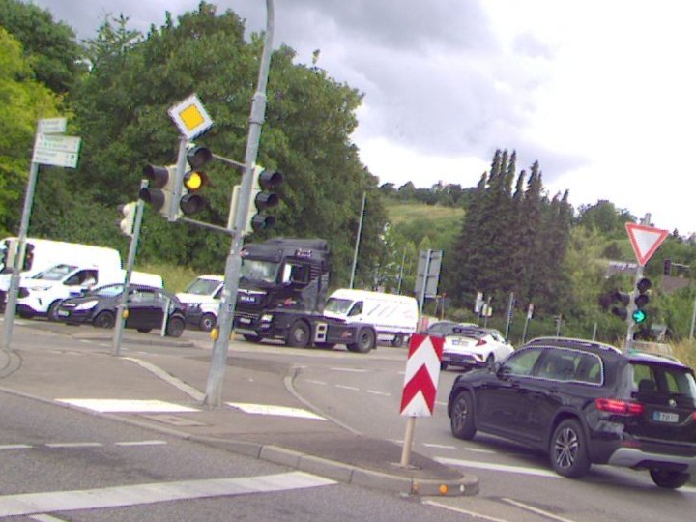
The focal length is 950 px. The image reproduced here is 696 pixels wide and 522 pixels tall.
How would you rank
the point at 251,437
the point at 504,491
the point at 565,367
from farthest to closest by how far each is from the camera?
the point at 565,367
the point at 251,437
the point at 504,491

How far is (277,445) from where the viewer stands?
9473mm

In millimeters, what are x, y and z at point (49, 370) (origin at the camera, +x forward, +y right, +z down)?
(15013, -4391, 1608)

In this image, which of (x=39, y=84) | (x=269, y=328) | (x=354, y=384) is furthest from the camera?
(x=39, y=84)

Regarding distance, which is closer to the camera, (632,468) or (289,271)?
(632,468)

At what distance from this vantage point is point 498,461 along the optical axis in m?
12.0

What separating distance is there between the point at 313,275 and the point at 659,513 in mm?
25667

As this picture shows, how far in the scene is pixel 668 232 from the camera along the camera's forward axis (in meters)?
17.3

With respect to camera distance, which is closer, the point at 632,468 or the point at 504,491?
the point at 504,491

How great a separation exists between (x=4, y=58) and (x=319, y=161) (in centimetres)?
2142

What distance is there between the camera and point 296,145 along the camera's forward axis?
6408 cm

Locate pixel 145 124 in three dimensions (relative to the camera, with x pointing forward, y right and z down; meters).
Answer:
(57.77, -11.39, -7.46)

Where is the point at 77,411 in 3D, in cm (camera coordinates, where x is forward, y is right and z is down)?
(1107, -296, 163)

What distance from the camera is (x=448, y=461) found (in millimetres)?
11070

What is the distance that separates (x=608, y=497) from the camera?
10.2 m

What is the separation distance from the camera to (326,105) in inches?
2403

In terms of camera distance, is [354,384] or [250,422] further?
[354,384]

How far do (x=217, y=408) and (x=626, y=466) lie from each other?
5.28 meters

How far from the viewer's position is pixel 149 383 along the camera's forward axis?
1489 centimetres

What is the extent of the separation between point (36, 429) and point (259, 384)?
770 centimetres

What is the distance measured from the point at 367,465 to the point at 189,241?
163ft

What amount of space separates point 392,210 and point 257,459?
213ft

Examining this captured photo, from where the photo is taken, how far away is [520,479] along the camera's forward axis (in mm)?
10369
